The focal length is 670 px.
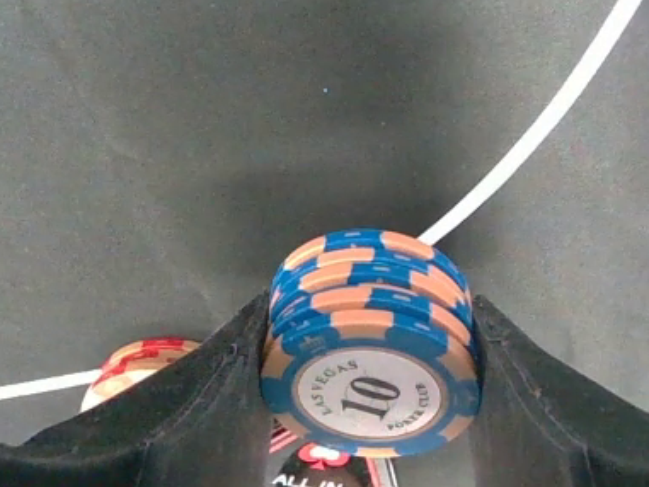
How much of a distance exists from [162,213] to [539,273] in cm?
9.0

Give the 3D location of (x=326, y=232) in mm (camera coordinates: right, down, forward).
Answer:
(1, -3, 153)

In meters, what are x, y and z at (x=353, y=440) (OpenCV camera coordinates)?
(0.006, 0.037, 0.127)

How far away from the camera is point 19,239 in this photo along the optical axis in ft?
0.510

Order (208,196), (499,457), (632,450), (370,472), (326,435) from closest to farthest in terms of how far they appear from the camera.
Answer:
(632,450)
(499,457)
(326,435)
(208,196)
(370,472)

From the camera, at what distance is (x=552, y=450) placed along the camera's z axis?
0.073 metres

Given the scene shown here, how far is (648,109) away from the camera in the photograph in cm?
13.3

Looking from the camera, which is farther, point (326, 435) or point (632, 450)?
point (326, 435)

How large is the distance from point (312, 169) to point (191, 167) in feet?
0.084

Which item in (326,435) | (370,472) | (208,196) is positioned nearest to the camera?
(326,435)

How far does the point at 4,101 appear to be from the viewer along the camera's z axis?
134 millimetres

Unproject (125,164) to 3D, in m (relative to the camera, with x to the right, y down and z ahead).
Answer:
(-0.042, -0.017, 0.143)

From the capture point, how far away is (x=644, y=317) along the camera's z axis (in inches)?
6.70

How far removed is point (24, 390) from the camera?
187 millimetres

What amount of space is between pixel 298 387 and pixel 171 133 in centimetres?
5.8

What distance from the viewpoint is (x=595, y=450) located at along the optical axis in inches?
2.58

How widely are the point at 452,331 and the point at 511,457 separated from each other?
0.077 feet

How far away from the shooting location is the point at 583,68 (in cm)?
12.8

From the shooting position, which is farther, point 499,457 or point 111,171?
point 111,171

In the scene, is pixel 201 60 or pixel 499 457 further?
pixel 201 60

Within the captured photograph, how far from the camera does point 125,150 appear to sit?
0.141 metres

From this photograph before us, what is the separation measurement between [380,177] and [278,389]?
51 mm

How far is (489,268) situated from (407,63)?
57 millimetres
